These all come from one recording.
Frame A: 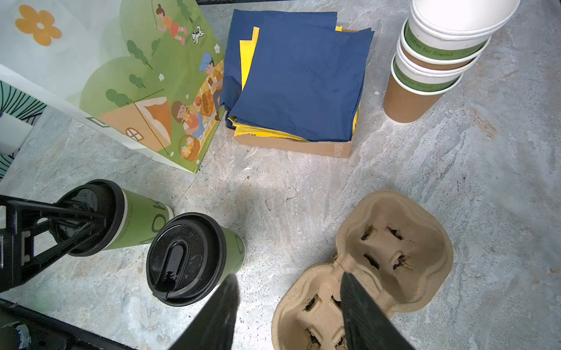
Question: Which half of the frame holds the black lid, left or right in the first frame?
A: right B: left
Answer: B

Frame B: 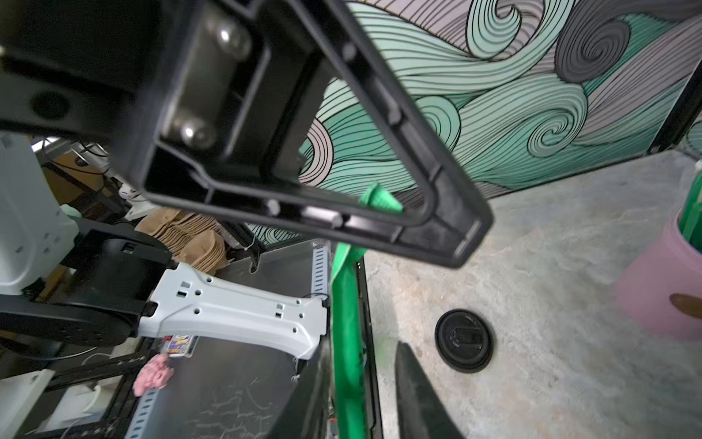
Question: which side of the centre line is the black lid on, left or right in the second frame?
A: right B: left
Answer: A

